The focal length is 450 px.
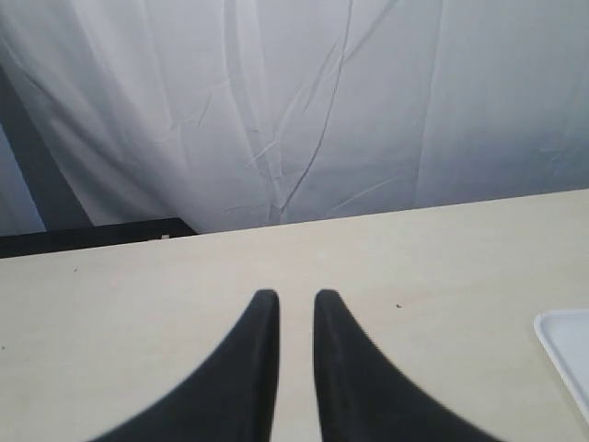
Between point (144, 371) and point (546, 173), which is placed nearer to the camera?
point (144, 371)

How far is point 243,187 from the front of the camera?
79.5 centimetres

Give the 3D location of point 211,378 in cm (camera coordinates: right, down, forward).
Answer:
(-1.3, 2.9, 7.5)

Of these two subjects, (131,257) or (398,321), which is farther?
(131,257)

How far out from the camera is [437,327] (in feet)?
1.64

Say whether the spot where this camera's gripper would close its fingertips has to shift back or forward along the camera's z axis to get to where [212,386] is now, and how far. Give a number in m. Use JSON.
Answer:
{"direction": "back", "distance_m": 0.047}

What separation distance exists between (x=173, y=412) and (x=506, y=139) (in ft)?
2.73

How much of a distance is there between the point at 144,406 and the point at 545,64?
72.7 cm

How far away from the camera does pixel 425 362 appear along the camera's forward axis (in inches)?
18.24

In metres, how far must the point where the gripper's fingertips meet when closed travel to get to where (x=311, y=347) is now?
0.38

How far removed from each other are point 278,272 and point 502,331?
26.3cm

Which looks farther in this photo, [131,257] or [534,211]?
[534,211]

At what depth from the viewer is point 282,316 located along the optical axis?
0.52m

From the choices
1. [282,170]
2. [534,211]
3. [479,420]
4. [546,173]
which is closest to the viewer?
[479,420]

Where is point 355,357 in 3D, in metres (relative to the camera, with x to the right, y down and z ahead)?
(0.011, 0.029, 0.083)

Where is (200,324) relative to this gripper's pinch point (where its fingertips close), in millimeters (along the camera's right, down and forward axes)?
(-106, 107, 390)

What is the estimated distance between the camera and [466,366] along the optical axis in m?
0.46

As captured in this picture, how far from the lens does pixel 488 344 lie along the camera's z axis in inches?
18.80

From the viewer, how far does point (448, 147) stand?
31.06 inches

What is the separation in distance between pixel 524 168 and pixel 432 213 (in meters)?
0.27

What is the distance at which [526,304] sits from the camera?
52.2 centimetres

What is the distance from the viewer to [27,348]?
1.600 ft

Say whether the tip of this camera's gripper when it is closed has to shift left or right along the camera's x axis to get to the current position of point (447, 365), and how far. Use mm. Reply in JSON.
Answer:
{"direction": "right", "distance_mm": 154}

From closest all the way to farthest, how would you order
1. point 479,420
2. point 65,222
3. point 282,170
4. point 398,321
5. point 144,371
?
point 479,420
point 144,371
point 398,321
point 282,170
point 65,222

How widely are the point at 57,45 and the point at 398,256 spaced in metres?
0.56

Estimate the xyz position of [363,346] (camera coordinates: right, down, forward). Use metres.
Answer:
(0.014, 0.028, 0.087)

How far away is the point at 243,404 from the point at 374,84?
68.5cm
